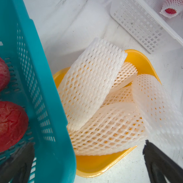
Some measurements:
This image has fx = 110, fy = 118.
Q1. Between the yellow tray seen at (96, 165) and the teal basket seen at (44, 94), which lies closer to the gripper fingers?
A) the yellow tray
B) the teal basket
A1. B

